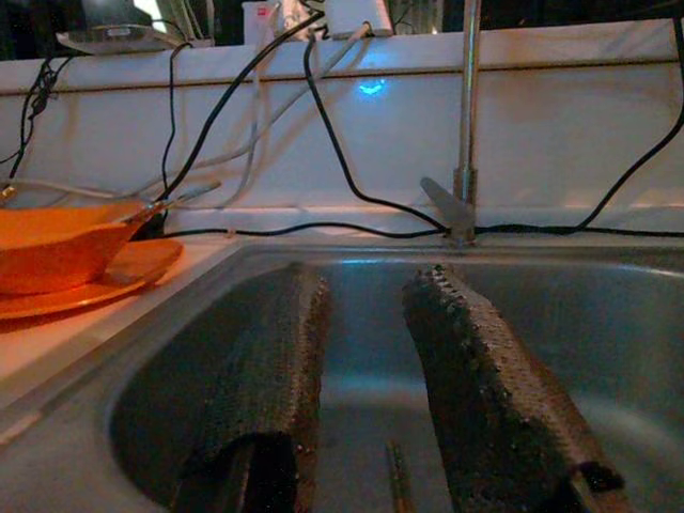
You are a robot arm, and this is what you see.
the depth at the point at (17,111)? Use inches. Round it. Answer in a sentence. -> Its depth is about 22 in.
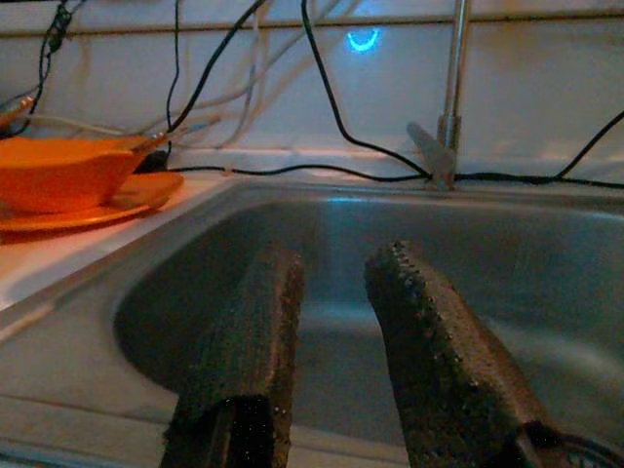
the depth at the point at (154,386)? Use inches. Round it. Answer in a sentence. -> Its depth is about 6 in.
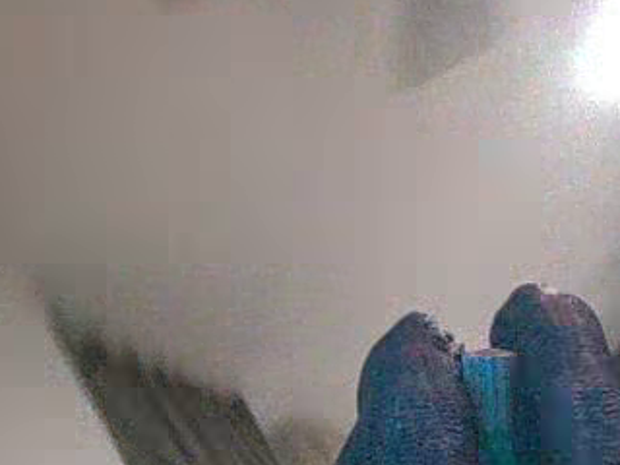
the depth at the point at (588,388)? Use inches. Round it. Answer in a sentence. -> Its depth is about 3 in.
